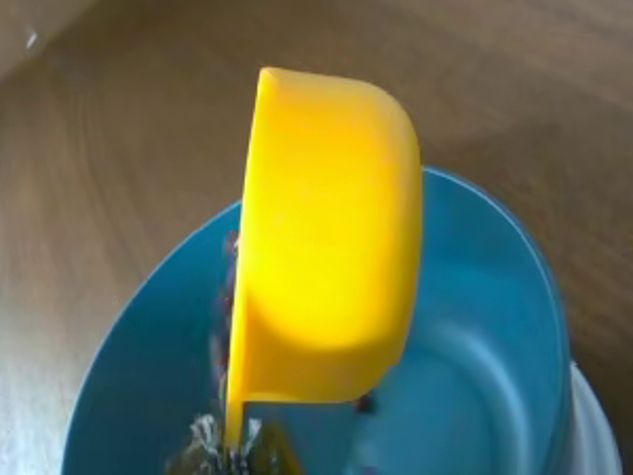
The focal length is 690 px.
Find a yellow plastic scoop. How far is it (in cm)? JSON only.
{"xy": [328, 243], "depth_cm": 9.8}
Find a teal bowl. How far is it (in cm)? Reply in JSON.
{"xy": [435, 469], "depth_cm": 22.5}
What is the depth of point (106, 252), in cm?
50.1
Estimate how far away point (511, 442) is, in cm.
21.2
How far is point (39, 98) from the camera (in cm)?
79.1
